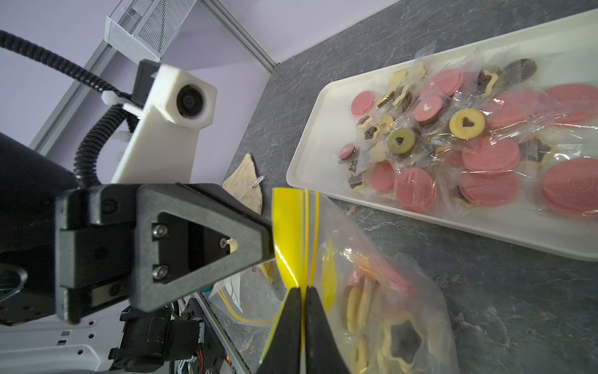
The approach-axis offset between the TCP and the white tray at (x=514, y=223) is 3.7 inches.
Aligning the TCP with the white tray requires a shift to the right.
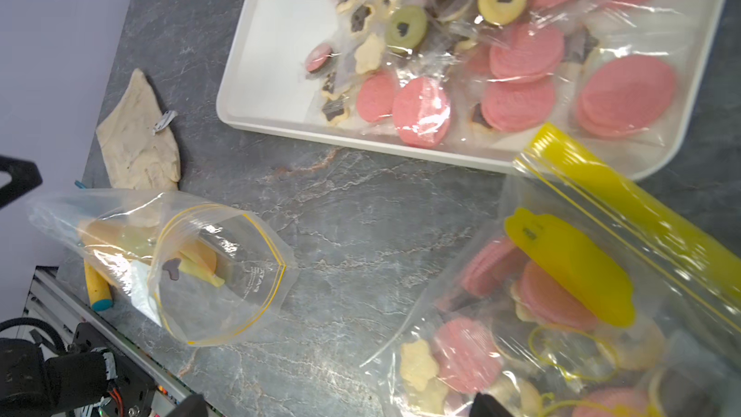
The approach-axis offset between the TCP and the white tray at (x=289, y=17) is 13.8 inches.
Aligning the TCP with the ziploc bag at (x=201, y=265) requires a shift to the left.
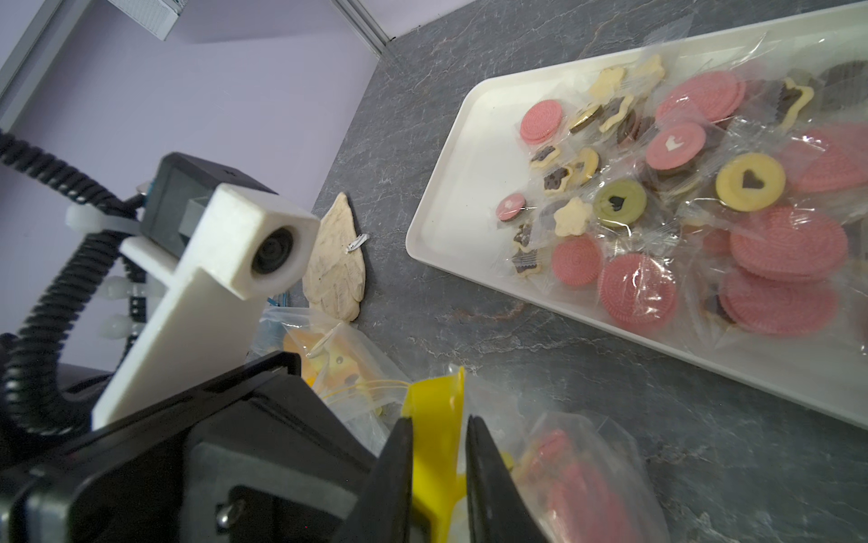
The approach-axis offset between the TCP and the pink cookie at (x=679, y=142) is 5.6 inches.
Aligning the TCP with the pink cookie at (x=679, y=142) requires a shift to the right.
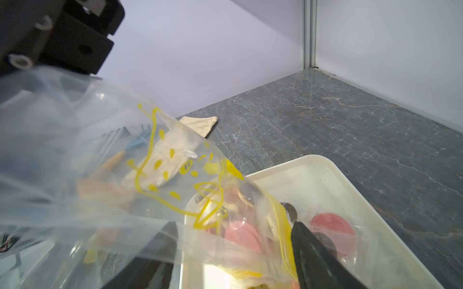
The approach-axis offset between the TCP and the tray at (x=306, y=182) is 5.0 inches.
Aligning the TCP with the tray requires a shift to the right.
